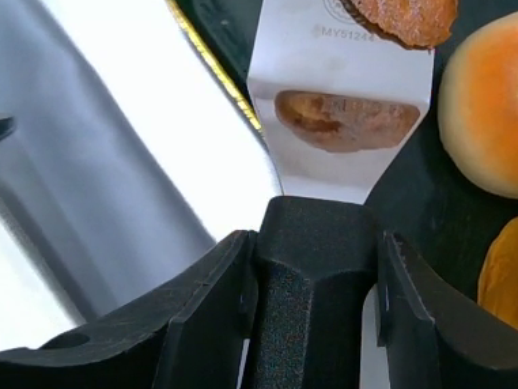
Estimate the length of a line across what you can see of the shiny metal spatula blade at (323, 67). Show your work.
True size ~ 5.9 cm
Edges: (251, 53), (431, 88)
Size in the image = sqrt((431 - 251)**2 + (88 - 53)**2) = 183 px
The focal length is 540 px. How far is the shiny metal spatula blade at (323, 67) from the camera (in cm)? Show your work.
Depth = focal length * true size / size in the image = 540 * 5.9 / 183 = 17.4 cm
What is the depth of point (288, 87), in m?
0.168
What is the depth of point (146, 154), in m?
0.223
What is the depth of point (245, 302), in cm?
12.7
